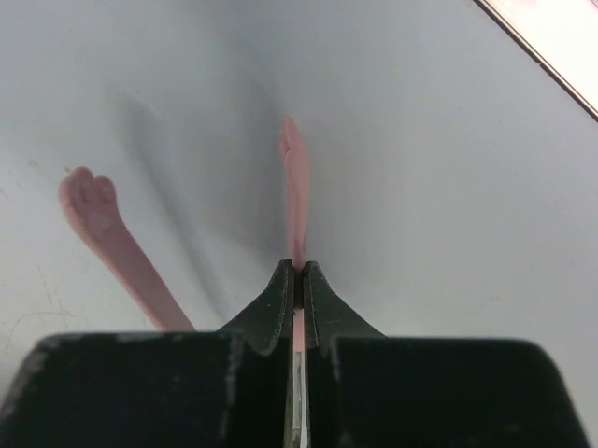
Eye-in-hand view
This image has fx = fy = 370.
<question>What's farther from the viewpoint: pixel (343, 307) or pixel (473, 52)? Tell me briefly.</question>
<answer>Pixel (473, 52).</answer>
<question>what depth is pixel (274, 57) at
Tell me briefly.</question>
<answer>Somewhere near 13.1 centimetres.</answer>
<question>How far does pixel (35, 77) lie from the point of view of this shot? Tell me briefly.</question>
<answer>It's about 15.2 centimetres away.</answer>
<question>What's the camera depth reading for pixel (468, 239)? Tell me briefly.</question>
<answer>Roughly 14.7 centimetres from the viewpoint.</answer>
